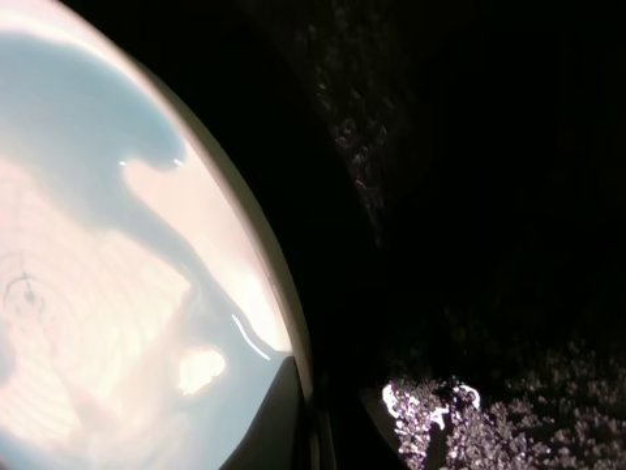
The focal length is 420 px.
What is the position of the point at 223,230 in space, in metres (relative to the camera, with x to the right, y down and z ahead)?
(-0.019, -0.001, 0.091)

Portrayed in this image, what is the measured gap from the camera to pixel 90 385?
121mm

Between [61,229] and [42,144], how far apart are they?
0.021 m

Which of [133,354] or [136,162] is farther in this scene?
[133,354]

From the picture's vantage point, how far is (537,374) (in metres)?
0.088

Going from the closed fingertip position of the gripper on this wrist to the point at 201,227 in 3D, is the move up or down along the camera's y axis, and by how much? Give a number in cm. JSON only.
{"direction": "up", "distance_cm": 3.6}

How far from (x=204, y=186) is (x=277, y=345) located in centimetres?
4.0

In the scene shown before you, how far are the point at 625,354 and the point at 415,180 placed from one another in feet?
0.167

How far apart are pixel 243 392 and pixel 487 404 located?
57mm

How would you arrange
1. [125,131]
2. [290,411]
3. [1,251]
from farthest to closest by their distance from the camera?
[1,251] > [125,131] > [290,411]

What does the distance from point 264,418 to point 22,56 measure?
8.9 centimetres

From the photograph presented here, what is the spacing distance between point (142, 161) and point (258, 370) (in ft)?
0.181

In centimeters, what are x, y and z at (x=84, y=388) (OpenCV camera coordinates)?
(-6.8, 4.5, 12.2)

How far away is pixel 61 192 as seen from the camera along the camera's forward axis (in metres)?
0.098

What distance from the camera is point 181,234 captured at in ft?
0.308

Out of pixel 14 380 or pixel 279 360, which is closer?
pixel 279 360

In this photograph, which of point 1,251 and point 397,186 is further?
point 1,251

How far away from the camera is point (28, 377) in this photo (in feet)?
0.418

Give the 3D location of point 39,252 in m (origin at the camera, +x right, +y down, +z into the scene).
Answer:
(-0.071, 0.005, 0.107)

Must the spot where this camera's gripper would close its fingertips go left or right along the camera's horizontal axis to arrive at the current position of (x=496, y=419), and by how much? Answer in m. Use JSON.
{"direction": "right", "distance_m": 0.043}

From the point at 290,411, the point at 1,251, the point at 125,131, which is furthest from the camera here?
the point at 1,251

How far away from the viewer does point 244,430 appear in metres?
0.110

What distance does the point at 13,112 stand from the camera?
9.4 cm

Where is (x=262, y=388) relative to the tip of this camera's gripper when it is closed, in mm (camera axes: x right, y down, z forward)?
(-9, 3, 8)

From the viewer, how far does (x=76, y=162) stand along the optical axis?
9.4 centimetres

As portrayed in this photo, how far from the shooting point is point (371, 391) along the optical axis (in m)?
0.101

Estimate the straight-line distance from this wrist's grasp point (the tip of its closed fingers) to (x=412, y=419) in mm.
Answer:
29
